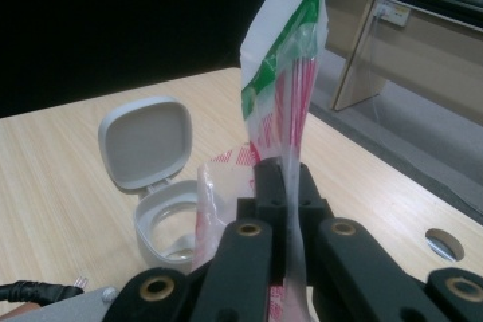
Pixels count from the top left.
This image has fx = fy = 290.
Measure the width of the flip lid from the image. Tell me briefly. About 7.4 cm.
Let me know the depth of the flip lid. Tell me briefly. Around 22.5 cm.
